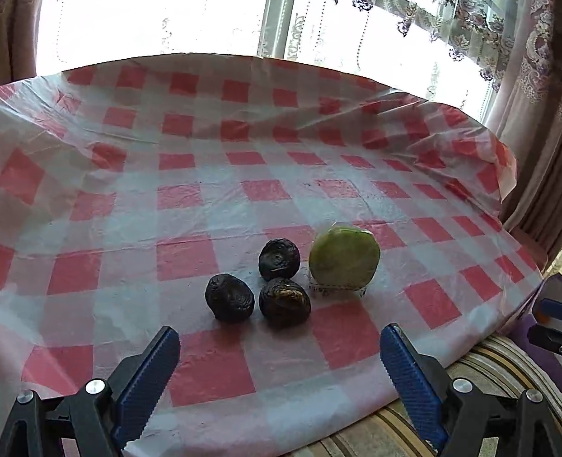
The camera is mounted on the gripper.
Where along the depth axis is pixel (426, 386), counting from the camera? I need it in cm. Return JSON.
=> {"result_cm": 7}
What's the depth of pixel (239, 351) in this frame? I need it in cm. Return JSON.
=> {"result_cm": 18}
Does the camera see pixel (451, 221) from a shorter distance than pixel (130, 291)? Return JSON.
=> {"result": false}
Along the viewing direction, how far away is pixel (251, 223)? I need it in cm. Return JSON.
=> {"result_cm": 31}
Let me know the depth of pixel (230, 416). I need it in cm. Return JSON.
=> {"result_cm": 14}
